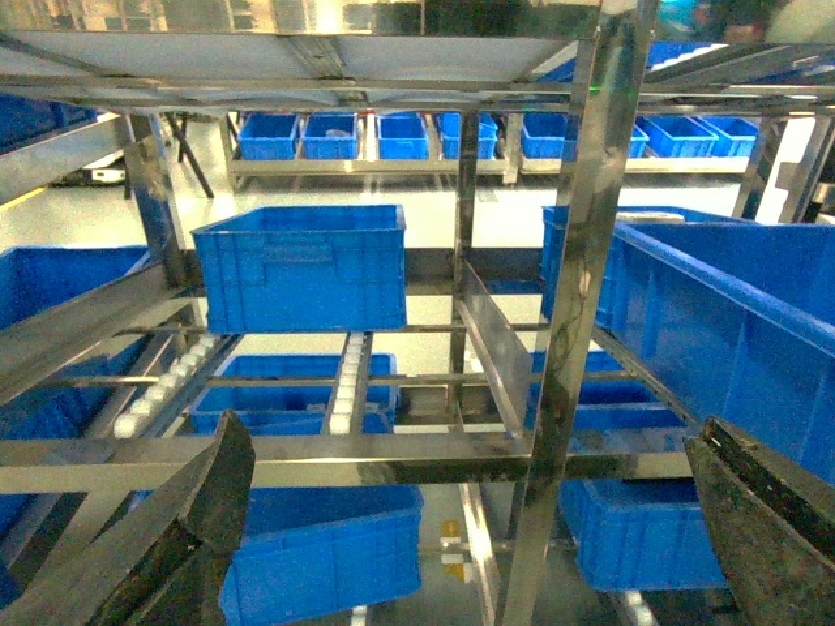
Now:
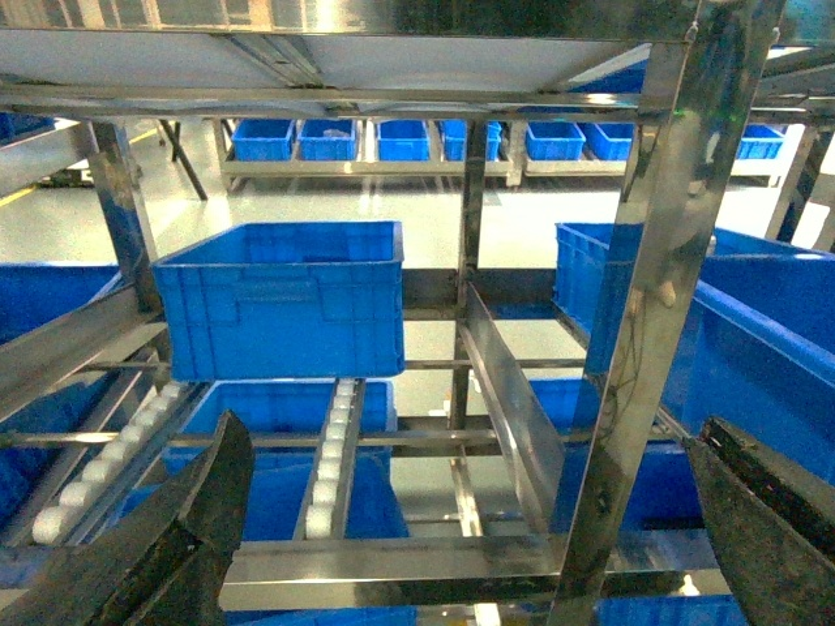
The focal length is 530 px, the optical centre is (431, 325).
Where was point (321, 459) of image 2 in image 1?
[339, 386]
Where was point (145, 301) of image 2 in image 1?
[172, 278]
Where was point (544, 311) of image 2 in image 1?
[533, 285]
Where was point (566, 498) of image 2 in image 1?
[535, 395]
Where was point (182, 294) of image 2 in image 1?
[217, 257]
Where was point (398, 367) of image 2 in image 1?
[402, 321]
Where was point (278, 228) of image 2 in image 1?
[292, 211]
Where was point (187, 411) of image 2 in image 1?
[220, 360]
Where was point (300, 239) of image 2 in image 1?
[312, 220]
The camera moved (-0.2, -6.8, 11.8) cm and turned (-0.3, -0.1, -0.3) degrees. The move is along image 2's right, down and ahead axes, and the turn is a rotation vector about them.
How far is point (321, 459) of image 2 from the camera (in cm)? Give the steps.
Same point in image 1: (339, 386)
Lens distortion: small
With the camera's turn undone = (339, 386) rotated by (0.3, 0.1, 0.3) degrees = (340, 383)
Shift in y = 383 - 459 = -76 px
Pixels from centre = 383 - 325 = 58 px
Depth = (focal length * move down - pixels from centre * move ahead) / shift = (530 * (-6.8) - 58 * 11.8) / (-76) = (-3604 - 684.4) / (-76) = -4288.4 / (-76) = 56.4 cm
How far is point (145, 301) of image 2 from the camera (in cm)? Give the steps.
Same point in image 1: (172, 278)
Lens distortion: small
With the camera's turn undone = (172, 278) rotated by (0.3, 0.1, 0.3) degrees = (173, 274)
Shift in x = 173 - 145 = 28 px
Pixels from centre = 173 - 431 = -258 px
Depth = (focal length * move right - pixels from centre * move ahead) / shift = (530 * (-0.2) - (-258) * 11.8) / 28 = (-106 - (-3044.4)) / 28 = 2938.4 / 28 = 104.9 cm
